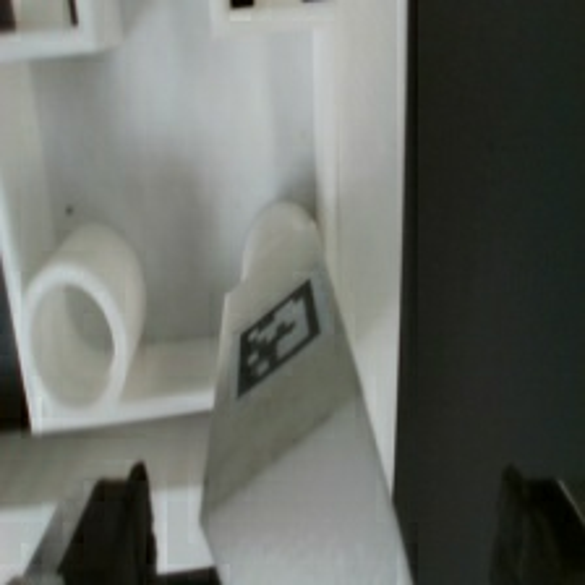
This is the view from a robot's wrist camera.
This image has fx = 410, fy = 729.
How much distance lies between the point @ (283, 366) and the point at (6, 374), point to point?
12.9 centimeters
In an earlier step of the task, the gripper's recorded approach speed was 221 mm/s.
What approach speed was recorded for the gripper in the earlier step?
221 mm/s
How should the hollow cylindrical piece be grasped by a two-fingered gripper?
Gently, across its opposite outer sides.
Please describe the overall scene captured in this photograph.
The photograph shows a close view of a white, open structure with raised walls, set beside a dark area on the right. A hollow cylindrical piece rests inside it on the left, and a pale, elongated object bearing a printed black-and-white marker extends from the lower edge towards the centre. Dark gripper parts are visible at the lower left and lower right.
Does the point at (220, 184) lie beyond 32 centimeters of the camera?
no
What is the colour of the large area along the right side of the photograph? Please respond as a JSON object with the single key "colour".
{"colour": "black"}
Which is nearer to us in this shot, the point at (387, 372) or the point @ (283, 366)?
the point @ (283, 366)
